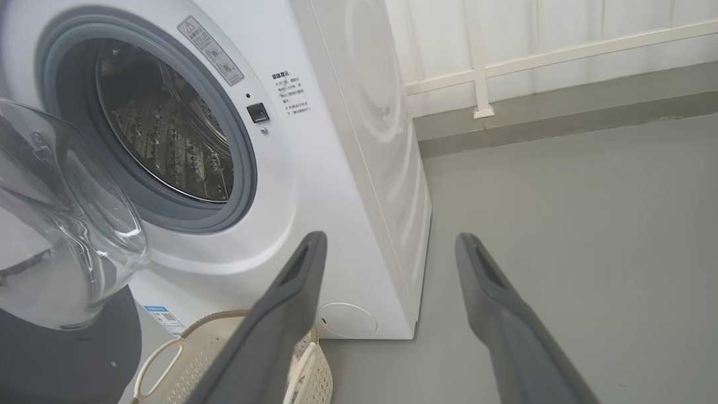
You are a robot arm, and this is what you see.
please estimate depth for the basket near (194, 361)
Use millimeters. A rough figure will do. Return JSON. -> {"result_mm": 589}
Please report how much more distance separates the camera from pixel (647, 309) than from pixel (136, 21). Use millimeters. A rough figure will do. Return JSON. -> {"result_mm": 116}
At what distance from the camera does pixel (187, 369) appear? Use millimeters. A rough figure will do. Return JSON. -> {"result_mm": 576}
